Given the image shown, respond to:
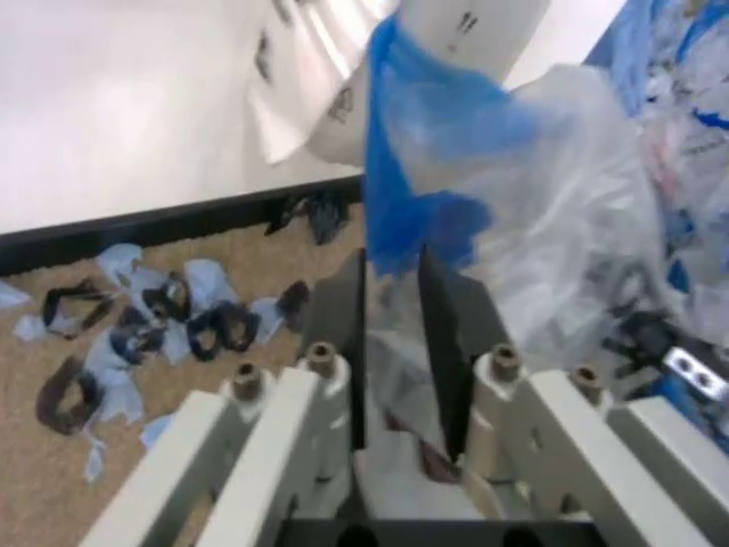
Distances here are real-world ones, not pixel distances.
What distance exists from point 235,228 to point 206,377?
166mm

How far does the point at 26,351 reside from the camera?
0.40 metres

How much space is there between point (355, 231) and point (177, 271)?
271 mm

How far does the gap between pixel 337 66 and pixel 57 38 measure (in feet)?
0.75

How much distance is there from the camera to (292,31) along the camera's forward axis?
346mm

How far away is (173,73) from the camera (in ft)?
1.18

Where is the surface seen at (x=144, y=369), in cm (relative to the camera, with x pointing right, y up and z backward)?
(-25.6, -8.4, -42.9)

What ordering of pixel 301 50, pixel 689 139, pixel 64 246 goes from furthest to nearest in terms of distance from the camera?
pixel 689 139 → pixel 64 246 → pixel 301 50

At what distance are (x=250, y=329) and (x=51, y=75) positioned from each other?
0.28 meters

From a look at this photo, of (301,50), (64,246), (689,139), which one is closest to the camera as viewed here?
(301,50)

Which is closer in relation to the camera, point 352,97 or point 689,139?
point 352,97

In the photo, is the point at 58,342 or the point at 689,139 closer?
the point at 58,342

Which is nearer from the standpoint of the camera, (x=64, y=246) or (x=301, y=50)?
(x=301, y=50)

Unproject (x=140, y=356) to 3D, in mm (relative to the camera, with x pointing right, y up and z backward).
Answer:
(-261, -72, -431)

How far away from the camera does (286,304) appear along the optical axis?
20.59 inches

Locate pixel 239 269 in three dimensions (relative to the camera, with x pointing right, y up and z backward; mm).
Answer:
(-171, 5, -515)

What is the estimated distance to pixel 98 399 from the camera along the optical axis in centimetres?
40.3

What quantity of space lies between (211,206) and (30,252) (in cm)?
19.6

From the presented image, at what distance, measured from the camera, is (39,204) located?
389 mm

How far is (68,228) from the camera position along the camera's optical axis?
1.376ft

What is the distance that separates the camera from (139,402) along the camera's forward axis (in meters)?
0.42

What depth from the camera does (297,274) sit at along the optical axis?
1.805 ft

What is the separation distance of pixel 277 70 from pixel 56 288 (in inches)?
12.51
